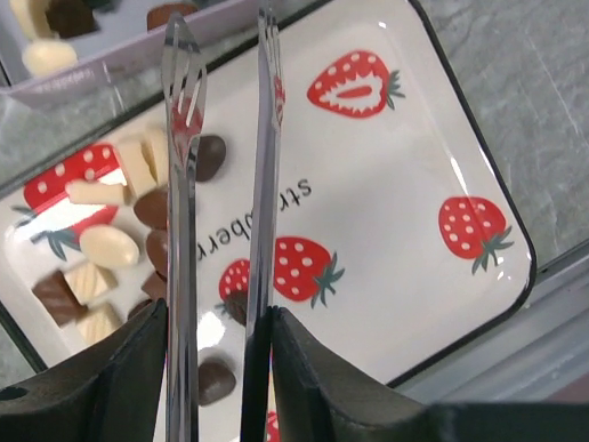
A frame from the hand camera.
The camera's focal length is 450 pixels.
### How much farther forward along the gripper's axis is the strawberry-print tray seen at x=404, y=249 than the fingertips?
140 millimeters

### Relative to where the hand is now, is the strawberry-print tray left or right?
Right

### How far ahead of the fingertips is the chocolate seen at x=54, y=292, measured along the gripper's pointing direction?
91 millimeters

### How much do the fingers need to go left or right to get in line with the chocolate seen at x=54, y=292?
Left by 118 millimeters

